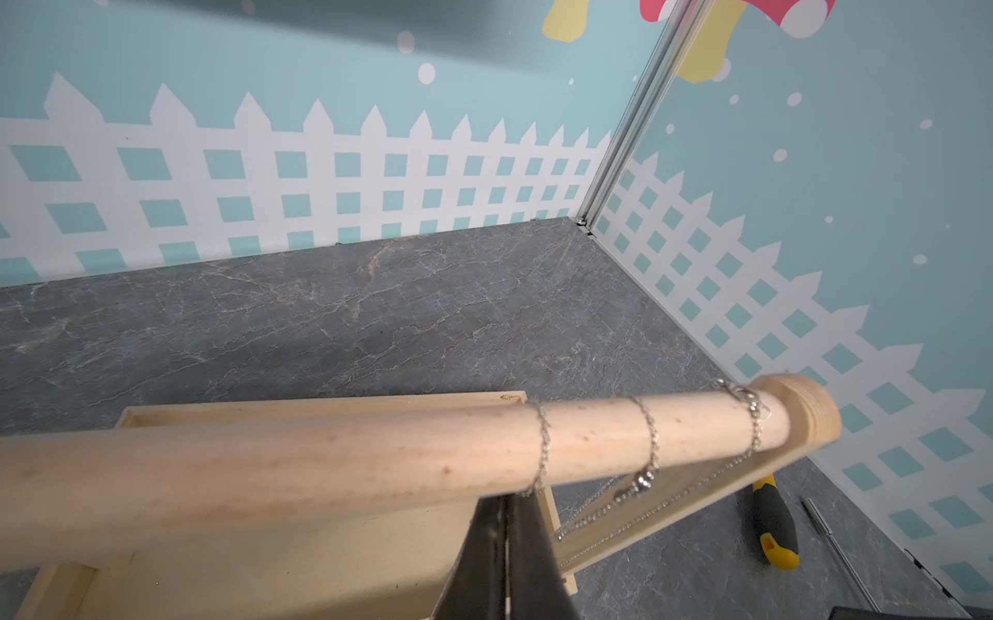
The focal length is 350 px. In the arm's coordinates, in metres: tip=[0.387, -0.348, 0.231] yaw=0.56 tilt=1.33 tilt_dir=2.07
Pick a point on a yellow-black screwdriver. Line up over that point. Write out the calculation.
Yellow-black screwdriver: at (773, 531)
Going straight down, the gripper lands at: (501, 496)
Error right in the image: about 0.331 m
Error up in the image: about 0.078 m, after correcting for the viewing angle (in raw pixels, the point is below the landing spot)
Image right, in the arm's axes = (cos(yaw), sin(yaw)) = (cos(0.56), sin(0.56)) = (0.847, 0.531)
Image up, in the arm's axes = (-sin(yaw), cos(yaw)) = (-0.531, 0.847)
Move = error right * image right + error up * image up = 0.331 * (0.847, 0.531) + 0.078 * (-0.531, 0.847) = (0.239, 0.242) m
Target = tip + move = (0.387, -0.348) + (0.239, 0.242) = (0.626, -0.106) m
Length of the move = sqrt(0.239^2 + 0.242^2) = 0.340 m
Lined up before moving (within 0.02 m)? 0.340 >= 0.02, so no
